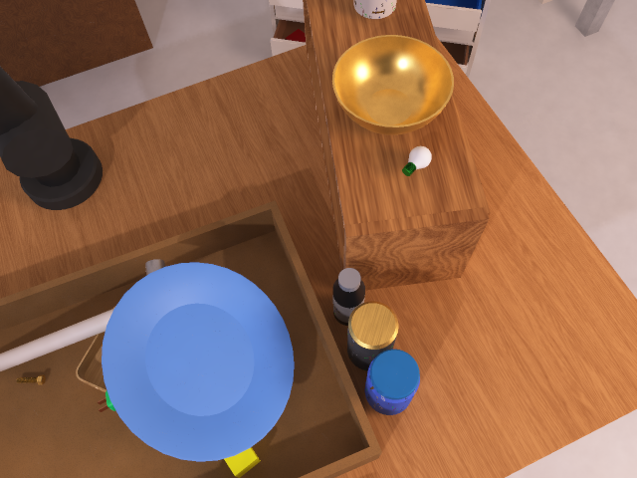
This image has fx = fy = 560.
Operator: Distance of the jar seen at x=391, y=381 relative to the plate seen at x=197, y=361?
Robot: My estimate is 9.9 inches.
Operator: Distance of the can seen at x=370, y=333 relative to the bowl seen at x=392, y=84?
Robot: My estimate is 14.2 inches.
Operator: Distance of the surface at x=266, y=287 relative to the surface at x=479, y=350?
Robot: My estimate is 13.4 inches.
